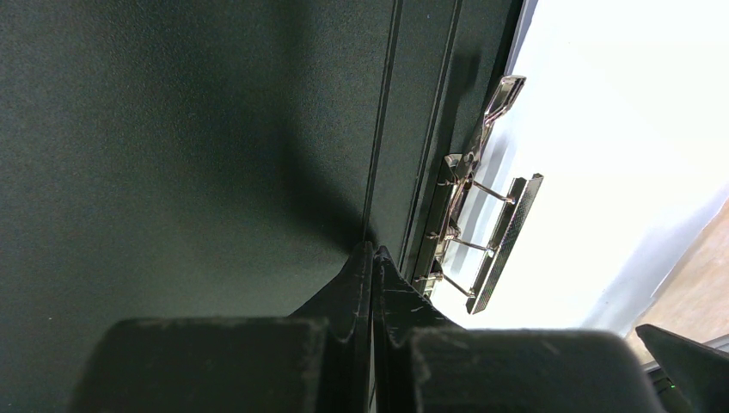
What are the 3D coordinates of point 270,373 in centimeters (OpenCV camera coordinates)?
(-0.8, 1.4, 3.1)

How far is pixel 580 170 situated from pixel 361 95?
0.402 feet

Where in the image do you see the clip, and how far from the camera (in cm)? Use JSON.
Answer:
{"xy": [477, 232], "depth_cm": 17.0}

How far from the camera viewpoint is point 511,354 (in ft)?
0.10

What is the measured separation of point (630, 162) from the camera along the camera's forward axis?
188 mm

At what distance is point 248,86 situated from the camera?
98mm

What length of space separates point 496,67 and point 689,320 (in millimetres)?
397

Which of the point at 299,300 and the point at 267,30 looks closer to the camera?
the point at 267,30

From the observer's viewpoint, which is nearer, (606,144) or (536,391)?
(536,391)

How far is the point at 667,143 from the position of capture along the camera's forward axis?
19.1 centimetres

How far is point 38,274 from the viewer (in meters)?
0.10

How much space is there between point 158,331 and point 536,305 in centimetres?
24.0

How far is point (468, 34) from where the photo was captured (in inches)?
4.58

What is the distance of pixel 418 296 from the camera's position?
92 mm

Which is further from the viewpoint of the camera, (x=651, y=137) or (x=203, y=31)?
(x=651, y=137)

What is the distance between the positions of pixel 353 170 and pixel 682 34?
0.15m

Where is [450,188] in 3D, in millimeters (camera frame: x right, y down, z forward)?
(31, -7, 144)

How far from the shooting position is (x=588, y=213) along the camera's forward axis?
199 millimetres
